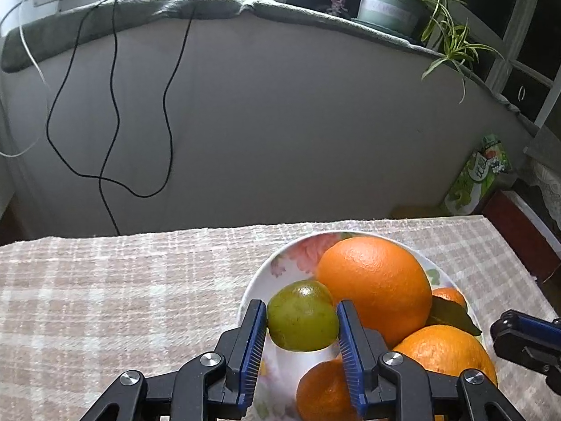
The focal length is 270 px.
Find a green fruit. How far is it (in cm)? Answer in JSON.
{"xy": [303, 321], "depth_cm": 10.6}
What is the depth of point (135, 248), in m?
0.19
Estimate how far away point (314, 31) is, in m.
0.35
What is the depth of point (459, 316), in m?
0.14
